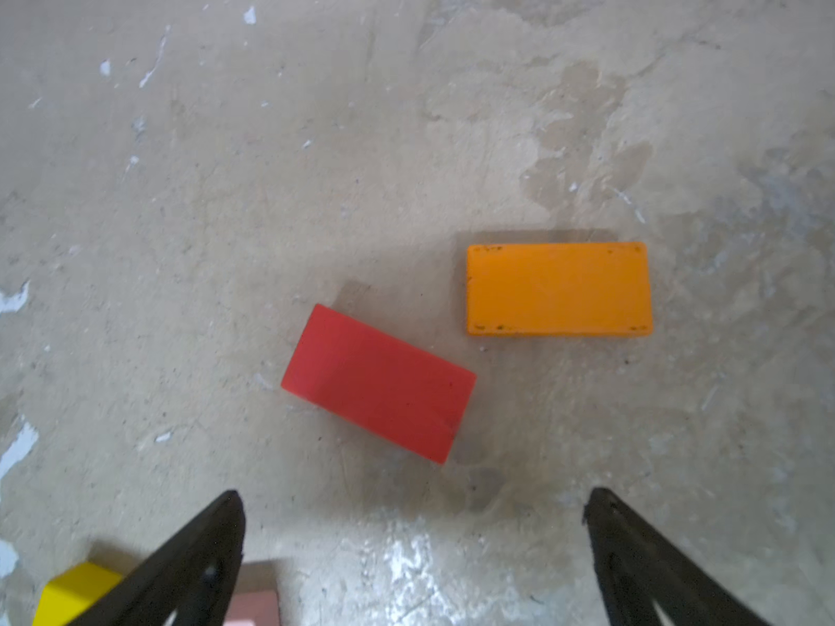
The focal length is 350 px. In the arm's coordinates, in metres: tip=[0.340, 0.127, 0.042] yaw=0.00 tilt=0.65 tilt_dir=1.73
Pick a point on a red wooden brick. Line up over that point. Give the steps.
Red wooden brick: pixel (368, 376)
Where the gripper would land: (420, 479)
Offset right in the picture ≈ -0.016 m
Offset up in the picture ≈ 0.033 m
Picture right, in the arm's axes = (cos(yaw), sin(yaw)) = (cos(0.00), sin(0.00)) = (1.000, 0.000)
Picture up, in the arm's axes = (-sin(yaw), cos(yaw)) = (0.000, 1.000)
Move = offset right · picture right + offset up · picture up = -0.016 · (1.000, 0.000) + 0.033 · (0.000, 1.000) = (-0.016, 0.033) m
Target = tip + move = (0.340, 0.127) + (-0.016, 0.033) = (0.324, 0.160) m
Distance to move = √((-0.016)² + 0.033²) = 0.037 m
Lined up before moving (within 0.02 m)? 0.037 ≥ 0.02, so no
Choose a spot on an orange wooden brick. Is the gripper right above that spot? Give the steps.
Orange wooden brick: pixel (538, 288)
Where the gripper would land: (420, 479)
Offset right in the picture ≈ 0.040 m
Offset up in the picture ≈ 0.060 m
Picture right, in the arm's axes = (cos(yaw), sin(yaw)) = (cos(0.00), sin(0.00)) = (1.000, 0.000)
Picture up, in the arm's axes = (-sin(yaw), cos(yaw)) = (0.000, 1.000)
Move = offset right · picture right + offset up · picture up = 0.040 · (1.000, 0.000) + 0.060 · (0.000, 1.000) = (0.040, 0.060) m
Target = tip + move = (0.340, 0.127) + (0.040, 0.060) = (0.380, 0.187) m
Distance to move = √(0.040² + 0.060²) = 0.072 m
Lined up (within 0.02 m)? 0.072 ≥ 0.02, so no
